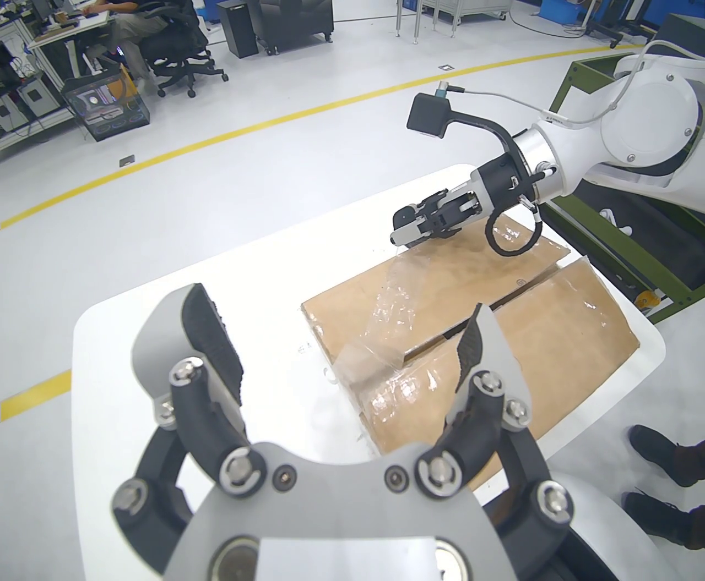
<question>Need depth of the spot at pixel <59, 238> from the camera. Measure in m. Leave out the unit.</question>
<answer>1.473</answer>
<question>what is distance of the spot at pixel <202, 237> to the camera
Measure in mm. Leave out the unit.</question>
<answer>1420</answer>
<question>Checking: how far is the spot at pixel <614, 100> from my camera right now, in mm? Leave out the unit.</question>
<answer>195</answer>
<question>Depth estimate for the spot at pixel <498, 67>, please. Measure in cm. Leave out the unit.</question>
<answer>240.5</answer>
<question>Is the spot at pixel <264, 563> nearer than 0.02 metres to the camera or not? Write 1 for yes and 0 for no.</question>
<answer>0</answer>
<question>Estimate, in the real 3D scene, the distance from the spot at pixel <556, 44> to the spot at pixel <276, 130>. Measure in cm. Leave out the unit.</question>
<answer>360.2</answer>
